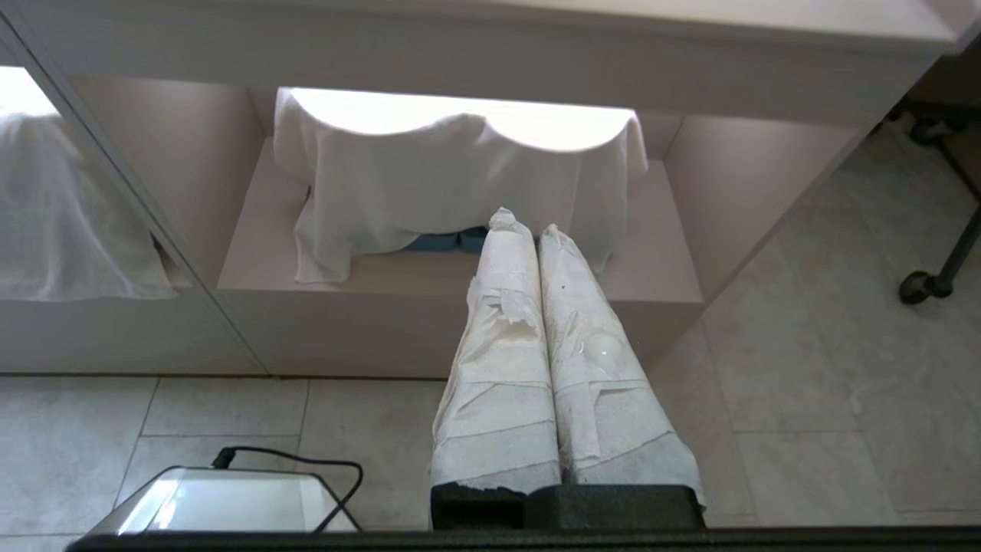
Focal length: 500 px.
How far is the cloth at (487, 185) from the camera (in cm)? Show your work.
True span ~ 47.1 cm
Opposite edges: (313, 185), (627, 185)
Apparent span = 627 - 313 = 314 px
Distance = focal length * true span / apparent span = 500 * 47.1 / 314 = 75.0 cm
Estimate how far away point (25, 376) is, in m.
1.055
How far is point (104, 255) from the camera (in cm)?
74.3
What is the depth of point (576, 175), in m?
0.704
